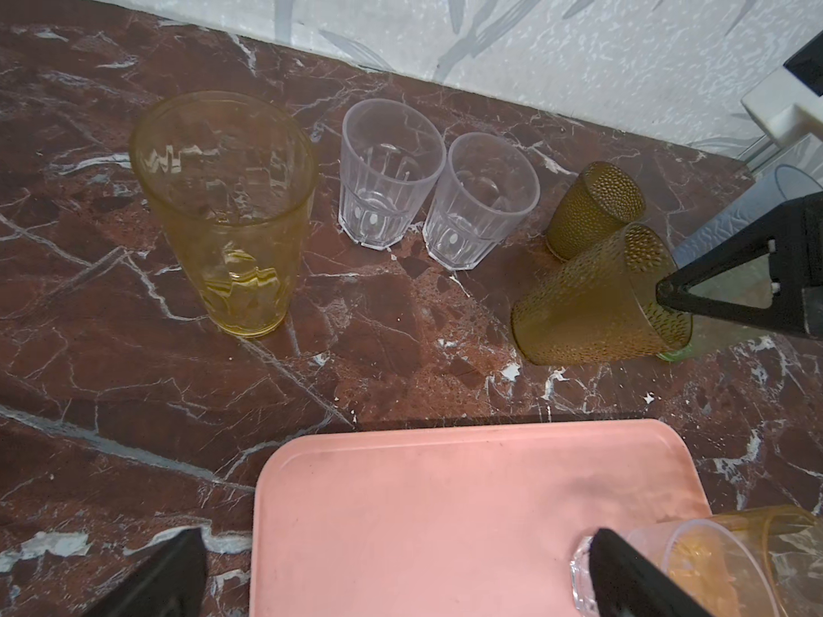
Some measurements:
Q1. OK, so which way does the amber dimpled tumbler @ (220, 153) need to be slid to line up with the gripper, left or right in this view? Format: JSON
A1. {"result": "right"}

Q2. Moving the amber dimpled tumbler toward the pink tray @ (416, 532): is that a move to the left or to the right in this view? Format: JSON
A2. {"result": "right"}

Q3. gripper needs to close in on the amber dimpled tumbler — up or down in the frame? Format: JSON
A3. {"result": "up"}

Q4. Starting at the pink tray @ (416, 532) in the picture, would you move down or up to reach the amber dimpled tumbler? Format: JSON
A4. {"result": "up"}

